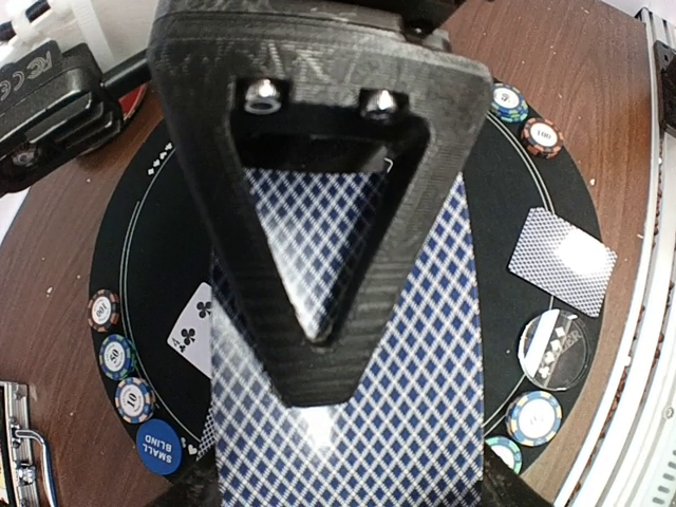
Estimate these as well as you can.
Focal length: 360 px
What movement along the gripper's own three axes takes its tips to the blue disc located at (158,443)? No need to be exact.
Left by 0.16 meters, down by 0.15 meters and forward by 0.09 meters

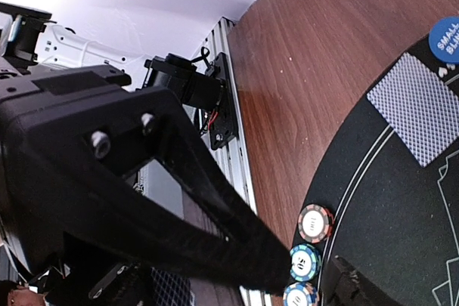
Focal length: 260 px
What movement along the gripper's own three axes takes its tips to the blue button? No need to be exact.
Right by 0.18 meters, up by 0.10 meters and forward by 0.12 meters

